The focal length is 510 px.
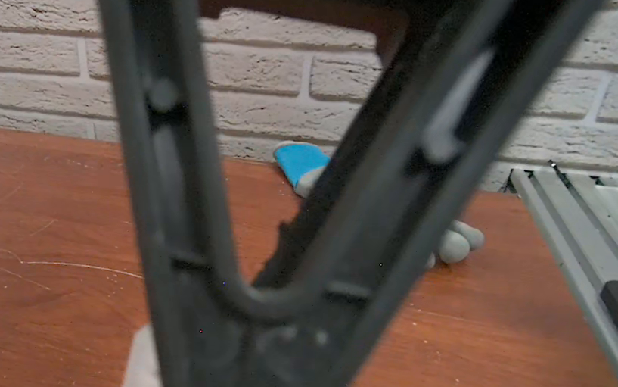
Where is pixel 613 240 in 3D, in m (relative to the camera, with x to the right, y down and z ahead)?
(0.243, 0.043, 0.501)

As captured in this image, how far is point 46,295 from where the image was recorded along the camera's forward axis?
1.035 feet

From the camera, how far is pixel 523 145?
0.617 metres

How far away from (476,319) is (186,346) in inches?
13.84

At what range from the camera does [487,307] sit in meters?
0.386

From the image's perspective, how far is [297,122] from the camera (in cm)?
61.6

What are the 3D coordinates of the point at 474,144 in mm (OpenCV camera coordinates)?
(14, -4, 52)

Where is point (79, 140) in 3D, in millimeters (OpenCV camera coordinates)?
(-270, -59, 569)

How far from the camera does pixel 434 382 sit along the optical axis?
12.08 inches

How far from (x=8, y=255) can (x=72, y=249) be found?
4.9 cm

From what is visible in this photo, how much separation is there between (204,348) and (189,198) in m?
0.014

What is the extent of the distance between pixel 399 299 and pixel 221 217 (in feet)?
0.060

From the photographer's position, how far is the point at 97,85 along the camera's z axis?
24.22 inches

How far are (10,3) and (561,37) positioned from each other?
27.05 inches

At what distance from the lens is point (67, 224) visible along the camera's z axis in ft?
1.316

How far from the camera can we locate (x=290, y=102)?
0.608 m

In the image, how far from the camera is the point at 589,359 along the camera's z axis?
35.3cm
